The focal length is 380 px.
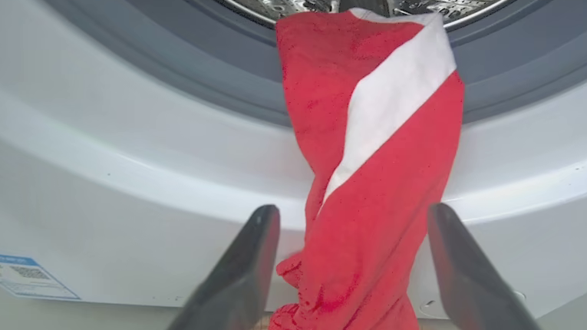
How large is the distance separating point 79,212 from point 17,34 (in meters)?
0.132

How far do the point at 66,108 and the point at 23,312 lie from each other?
1.028ft

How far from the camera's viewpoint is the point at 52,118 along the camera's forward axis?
0.248 meters

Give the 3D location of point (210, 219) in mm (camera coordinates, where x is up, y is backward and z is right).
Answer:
(-41, -288, -59)

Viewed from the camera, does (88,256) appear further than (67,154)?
Yes

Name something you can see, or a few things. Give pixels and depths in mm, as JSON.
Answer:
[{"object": "clothes", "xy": [370, 158], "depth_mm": 193}]

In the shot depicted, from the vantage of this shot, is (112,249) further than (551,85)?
Yes

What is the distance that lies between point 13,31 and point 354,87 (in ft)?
0.557

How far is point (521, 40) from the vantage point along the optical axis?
0.202 metres

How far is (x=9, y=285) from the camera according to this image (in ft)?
1.380

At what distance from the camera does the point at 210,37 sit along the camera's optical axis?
0.228m

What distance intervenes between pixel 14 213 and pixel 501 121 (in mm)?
345

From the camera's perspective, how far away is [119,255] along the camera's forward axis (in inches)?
13.56

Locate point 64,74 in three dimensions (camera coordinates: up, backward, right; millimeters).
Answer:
(48, -227, -121)

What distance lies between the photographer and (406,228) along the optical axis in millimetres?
204

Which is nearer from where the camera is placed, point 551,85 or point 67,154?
point 551,85

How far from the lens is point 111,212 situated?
29.3 cm

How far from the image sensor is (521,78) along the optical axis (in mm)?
189
